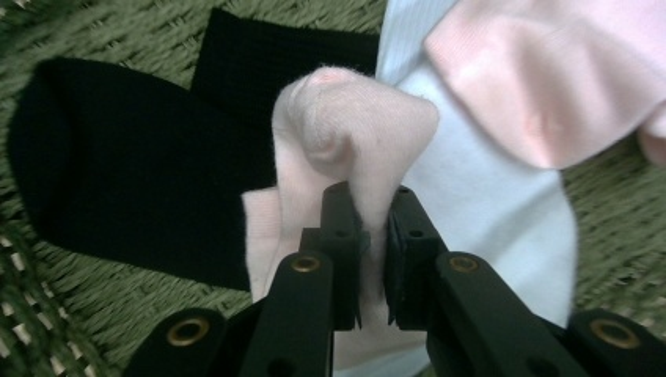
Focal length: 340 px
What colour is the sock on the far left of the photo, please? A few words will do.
It is black.
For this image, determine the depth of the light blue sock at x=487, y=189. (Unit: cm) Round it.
14
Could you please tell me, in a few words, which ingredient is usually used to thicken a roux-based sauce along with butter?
Plain wheat flour
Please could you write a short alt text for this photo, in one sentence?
A gripper holds a pale pink sock above other socks on a green woven surface.
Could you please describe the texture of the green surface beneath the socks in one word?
Woven
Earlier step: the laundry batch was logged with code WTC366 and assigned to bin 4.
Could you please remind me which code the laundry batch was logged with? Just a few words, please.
Batch code WTC366
